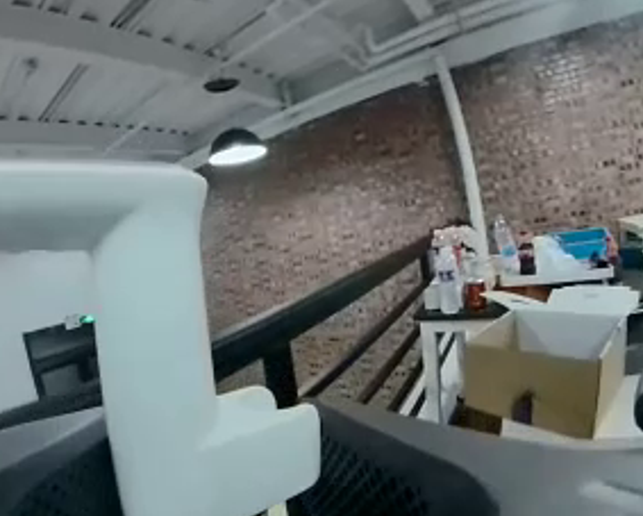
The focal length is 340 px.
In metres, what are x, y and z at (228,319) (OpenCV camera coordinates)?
(-1.369, 0.944, 5.020)

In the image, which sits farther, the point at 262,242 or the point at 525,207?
the point at 262,242

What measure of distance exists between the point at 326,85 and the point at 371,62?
79.3 centimetres

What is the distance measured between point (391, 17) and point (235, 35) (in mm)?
1528

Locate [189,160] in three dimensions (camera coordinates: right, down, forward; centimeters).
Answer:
(-195.7, -151.5, 483.7)

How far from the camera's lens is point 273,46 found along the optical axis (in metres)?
3.096

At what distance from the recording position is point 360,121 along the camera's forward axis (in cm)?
368.6

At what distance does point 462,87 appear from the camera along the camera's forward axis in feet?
10.377

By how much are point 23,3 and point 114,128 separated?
2.601 metres

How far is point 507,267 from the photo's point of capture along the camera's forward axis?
1352 mm

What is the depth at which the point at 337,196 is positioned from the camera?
3.944 m

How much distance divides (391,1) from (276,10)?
48.72 inches

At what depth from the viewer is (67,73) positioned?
90.88 inches

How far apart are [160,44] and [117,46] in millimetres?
453

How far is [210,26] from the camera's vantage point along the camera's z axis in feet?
8.037

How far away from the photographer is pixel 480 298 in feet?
4.279

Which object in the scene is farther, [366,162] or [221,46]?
[366,162]

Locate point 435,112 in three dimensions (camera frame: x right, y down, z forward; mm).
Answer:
(1171, -1402, 3340)

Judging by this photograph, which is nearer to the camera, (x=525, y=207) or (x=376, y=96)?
(x=525, y=207)

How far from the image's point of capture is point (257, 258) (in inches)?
180.76

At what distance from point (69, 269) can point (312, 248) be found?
4027 millimetres
